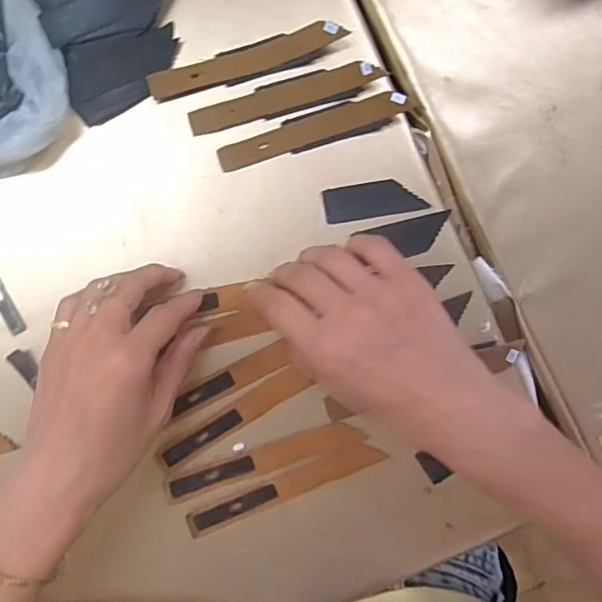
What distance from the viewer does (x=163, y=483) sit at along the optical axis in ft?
1.166

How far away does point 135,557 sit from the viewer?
0.358 meters

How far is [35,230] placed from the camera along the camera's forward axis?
0.339 meters

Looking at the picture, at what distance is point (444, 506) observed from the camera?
377 millimetres

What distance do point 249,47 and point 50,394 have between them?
0.241 meters

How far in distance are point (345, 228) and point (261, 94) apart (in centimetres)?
10.3

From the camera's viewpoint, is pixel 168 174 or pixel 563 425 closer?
pixel 168 174

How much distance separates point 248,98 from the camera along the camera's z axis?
345 mm

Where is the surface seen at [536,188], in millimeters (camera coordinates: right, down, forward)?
(151, -75, 365)

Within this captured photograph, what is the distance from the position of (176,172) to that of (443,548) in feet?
0.959

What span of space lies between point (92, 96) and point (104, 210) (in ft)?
0.240

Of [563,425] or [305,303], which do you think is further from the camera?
[563,425]

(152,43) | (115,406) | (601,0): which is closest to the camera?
(115,406)

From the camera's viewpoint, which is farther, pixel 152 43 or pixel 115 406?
pixel 152 43

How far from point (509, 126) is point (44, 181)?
0.304m

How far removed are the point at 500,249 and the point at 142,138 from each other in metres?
0.242

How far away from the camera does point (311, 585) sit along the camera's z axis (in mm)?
372

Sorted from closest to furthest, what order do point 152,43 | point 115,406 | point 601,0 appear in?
1. point 115,406
2. point 152,43
3. point 601,0

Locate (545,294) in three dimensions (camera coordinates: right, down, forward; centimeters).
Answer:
(15.5, -0.7, 37.2)

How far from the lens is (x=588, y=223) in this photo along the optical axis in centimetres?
37.5

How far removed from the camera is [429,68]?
354 mm

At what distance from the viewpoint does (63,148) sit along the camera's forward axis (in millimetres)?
337

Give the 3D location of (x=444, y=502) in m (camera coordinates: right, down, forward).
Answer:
(0.088, 0.123, 0.376)
